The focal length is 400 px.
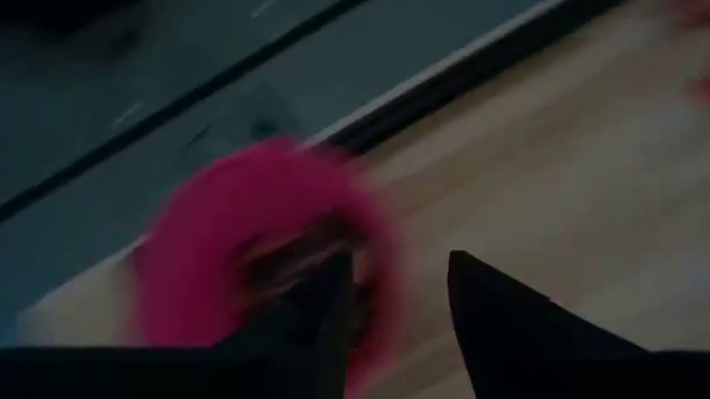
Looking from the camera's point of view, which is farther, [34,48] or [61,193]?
[34,48]

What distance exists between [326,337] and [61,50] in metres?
2.277

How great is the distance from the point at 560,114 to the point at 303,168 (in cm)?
20.8

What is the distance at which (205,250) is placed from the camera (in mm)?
249

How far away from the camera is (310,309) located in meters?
0.071

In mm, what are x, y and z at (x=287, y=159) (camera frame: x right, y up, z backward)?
(-38, 23, -226)

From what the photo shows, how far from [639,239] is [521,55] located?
0.552 feet

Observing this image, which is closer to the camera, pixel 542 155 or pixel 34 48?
pixel 542 155

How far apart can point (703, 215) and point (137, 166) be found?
162.3 cm

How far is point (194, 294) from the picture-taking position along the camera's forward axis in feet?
0.796

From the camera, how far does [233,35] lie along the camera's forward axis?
1572 millimetres

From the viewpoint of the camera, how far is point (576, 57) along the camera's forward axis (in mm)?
312

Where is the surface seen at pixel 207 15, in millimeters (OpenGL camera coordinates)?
(-604, 759, -1646)

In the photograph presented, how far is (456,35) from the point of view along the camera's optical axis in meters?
1.313

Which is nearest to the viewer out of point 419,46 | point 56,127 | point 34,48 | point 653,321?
point 653,321

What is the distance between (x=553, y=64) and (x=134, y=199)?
4.873ft

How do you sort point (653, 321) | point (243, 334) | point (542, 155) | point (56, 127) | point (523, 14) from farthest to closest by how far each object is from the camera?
1. point (56, 127)
2. point (523, 14)
3. point (542, 155)
4. point (653, 321)
5. point (243, 334)

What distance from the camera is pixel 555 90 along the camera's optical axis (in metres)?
0.308

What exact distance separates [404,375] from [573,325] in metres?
0.230

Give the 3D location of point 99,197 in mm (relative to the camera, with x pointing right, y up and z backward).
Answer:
(-947, 9, -1492)

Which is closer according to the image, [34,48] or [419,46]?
[419,46]

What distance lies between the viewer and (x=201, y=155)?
1.432m

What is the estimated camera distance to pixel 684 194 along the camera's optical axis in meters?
0.260
